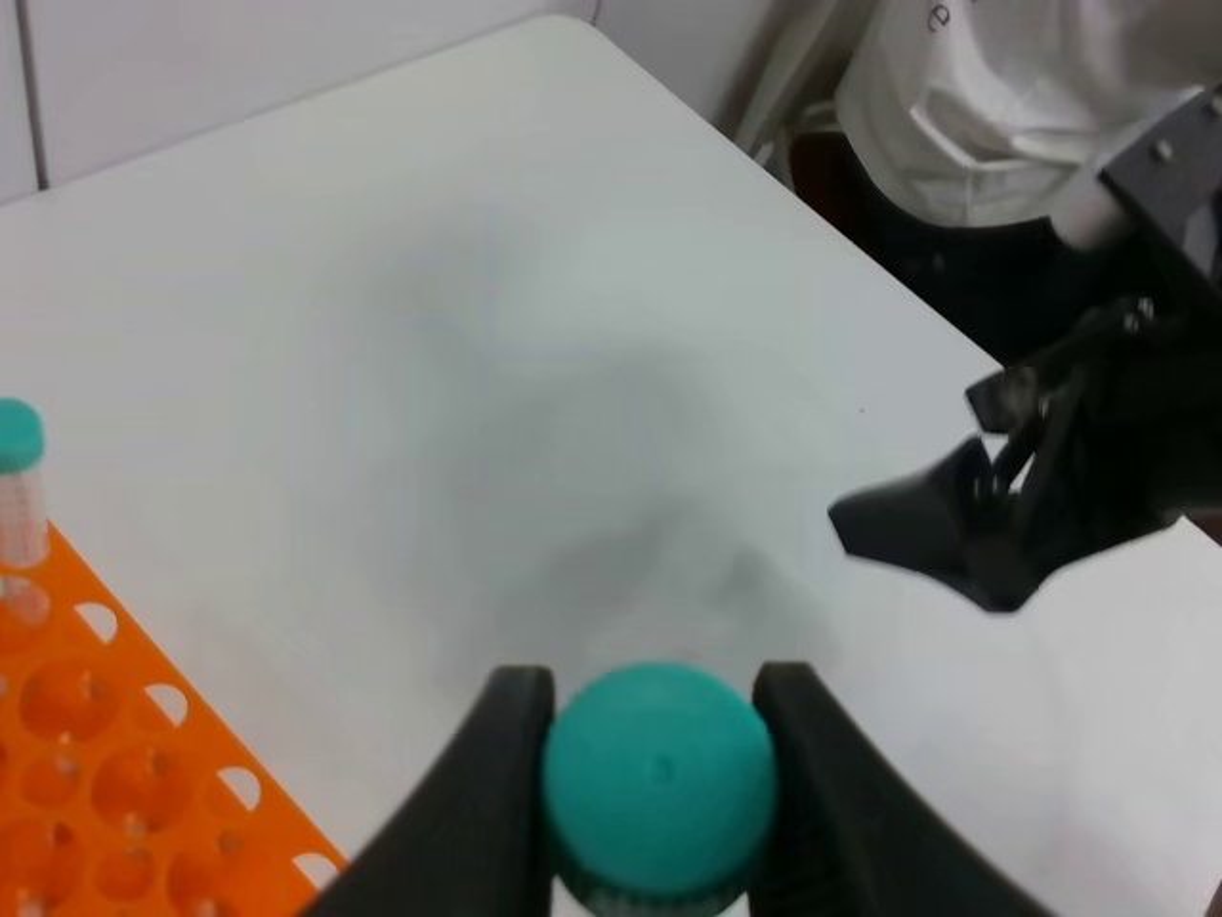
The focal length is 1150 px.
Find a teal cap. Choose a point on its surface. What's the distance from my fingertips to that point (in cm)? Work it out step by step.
Where the fingertips would meet: at (653, 745), depth ≈ 12.4 cm
Teal cap: at (659, 765), depth ≈ 9.7 cm
Forward = object depth - fingertip depth = 9.7 - 12.4 = -2.7 cm
Right of the fingertips ≈ 0.0 cm
Down from the fingertips ≈ -0.5 cm
Total distance = sqrt(forward^2 + right^2 + down^2) = sqrt((-2.7)^2 + 0.0^2 + (-0.5)^2) = 2.7 cm
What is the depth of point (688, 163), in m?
0.630
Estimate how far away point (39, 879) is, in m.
0.310
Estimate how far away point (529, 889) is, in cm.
10.1
